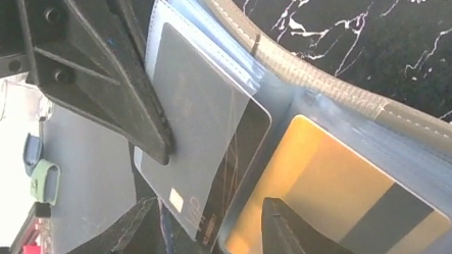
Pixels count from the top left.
[request] Cropping away the half of the image with the orange card at x=323, y=195, which half would be kept, right or left?
[reply] Left
[request] If we keep only the pixel columns to the left of the orange card at x=323, y=195's center, is the light blue card at x=200, y=130's center kept?
[reply] Yes
